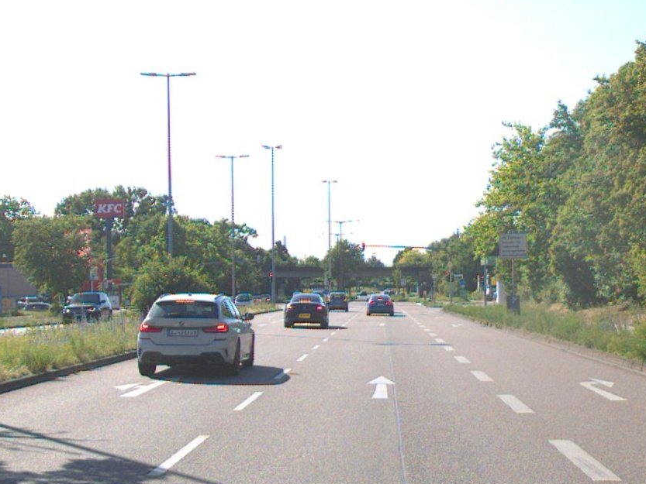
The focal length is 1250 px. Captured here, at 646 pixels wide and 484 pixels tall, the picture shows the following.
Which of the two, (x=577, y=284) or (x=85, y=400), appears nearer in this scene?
(x=85, y=400)

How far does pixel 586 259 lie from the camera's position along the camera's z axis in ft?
205

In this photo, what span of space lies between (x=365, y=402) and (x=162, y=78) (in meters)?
37.2

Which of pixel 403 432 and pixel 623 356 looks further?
pixel 623 356

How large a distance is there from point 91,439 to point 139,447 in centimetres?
94

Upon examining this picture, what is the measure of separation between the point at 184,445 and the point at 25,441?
1748 mm

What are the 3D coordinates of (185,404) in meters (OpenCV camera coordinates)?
(-1.92, 2.18, 17.62)

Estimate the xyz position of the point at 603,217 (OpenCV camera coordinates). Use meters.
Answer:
(12.13, -1.02, 53.52)

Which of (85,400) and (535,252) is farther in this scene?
(535,252)

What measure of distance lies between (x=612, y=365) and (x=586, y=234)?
29.3 m

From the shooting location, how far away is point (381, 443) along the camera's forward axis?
12.9m

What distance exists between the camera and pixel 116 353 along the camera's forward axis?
91.9ft

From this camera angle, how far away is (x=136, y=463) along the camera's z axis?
11.6 meters

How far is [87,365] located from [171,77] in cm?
2997

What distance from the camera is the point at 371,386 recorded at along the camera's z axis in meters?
20.7

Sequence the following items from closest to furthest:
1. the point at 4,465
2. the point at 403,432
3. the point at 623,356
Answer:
the point at 4,465 → the point at 403,432 → the point at 623,356

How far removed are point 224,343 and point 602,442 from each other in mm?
10306

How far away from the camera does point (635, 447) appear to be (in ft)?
41.2

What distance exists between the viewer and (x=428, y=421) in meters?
15.2

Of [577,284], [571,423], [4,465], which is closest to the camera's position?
[4,465]

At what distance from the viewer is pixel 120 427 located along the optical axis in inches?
584

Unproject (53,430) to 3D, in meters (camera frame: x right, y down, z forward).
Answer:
(-3.04, 2.04, 14.34)

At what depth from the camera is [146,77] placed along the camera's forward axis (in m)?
53.3
